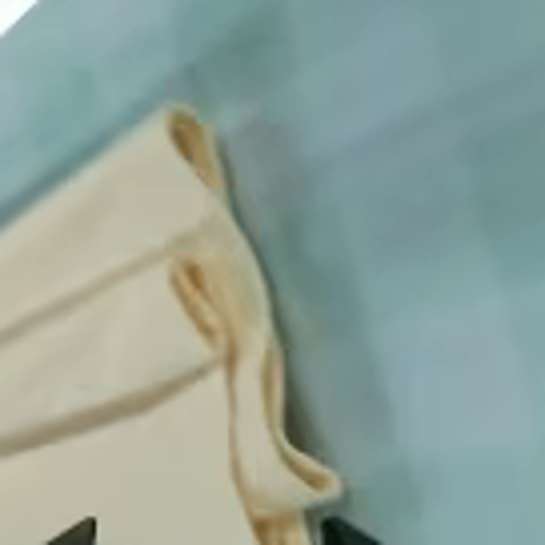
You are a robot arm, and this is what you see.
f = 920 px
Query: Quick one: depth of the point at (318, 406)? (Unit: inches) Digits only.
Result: 11.2
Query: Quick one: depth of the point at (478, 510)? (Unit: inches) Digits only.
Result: 10.0
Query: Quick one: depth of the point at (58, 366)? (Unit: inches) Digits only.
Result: 13.0
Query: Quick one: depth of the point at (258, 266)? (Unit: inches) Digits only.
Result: 11.3
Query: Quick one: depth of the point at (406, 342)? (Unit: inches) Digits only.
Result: 10.3
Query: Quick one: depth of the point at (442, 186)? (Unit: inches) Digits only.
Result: 9.8
